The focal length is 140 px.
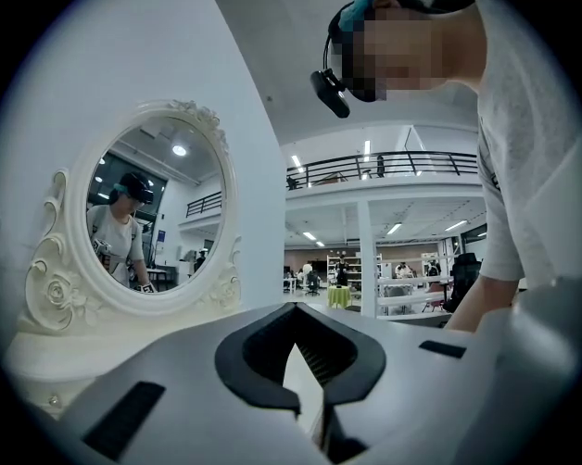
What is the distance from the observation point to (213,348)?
46 mm

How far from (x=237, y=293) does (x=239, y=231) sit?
0.879ft

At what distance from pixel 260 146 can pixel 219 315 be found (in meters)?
0.980

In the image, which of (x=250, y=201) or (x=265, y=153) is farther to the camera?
(x=265, y=153)

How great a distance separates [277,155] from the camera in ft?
3.875

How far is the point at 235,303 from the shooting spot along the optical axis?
0.517 metres

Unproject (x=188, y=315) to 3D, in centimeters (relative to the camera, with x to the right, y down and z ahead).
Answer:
(-31.0, 25.2, 32.9)

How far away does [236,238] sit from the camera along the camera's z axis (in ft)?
1.888

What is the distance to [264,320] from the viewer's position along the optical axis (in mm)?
73

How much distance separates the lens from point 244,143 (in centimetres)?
65.3

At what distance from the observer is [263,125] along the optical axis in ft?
2.990

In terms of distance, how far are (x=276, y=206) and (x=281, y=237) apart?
254 millimetres

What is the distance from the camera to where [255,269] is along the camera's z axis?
27.78 inches

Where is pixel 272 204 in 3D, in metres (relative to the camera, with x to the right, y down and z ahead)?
(-0.137, -0.204, 0.984)

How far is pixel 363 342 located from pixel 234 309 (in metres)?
0.576

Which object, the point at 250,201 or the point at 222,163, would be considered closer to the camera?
the point at 222,163

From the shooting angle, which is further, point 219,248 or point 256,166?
point 256,166
